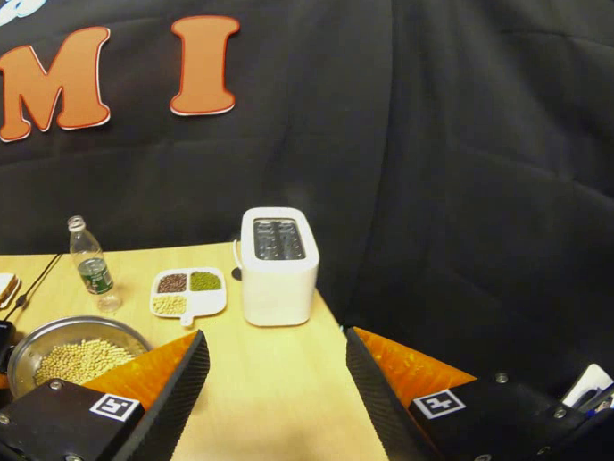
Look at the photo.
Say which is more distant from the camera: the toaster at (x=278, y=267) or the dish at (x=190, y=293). dish
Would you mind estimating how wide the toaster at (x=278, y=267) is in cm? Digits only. 11.7
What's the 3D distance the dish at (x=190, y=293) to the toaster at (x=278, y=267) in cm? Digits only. 24.1
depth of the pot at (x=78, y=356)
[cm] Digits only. 31.8
